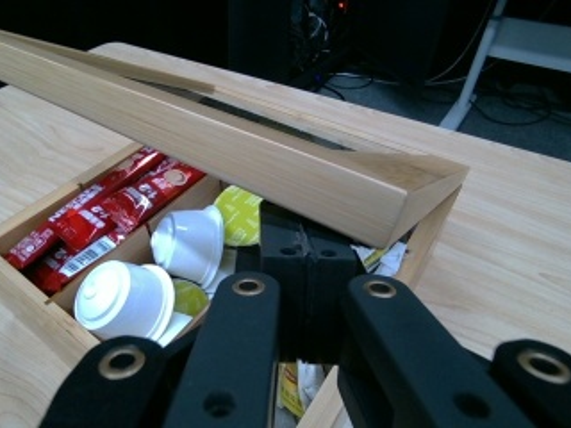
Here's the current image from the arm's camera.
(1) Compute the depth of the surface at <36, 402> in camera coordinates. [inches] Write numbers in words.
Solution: nine inches
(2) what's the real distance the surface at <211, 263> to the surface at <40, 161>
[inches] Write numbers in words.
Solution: twelve inches
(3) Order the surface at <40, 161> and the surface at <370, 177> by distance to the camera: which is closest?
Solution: the surface at <370, 177>
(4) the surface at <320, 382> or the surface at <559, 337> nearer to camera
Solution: the surface at <320, 382>
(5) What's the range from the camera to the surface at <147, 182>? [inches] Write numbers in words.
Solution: ten inches
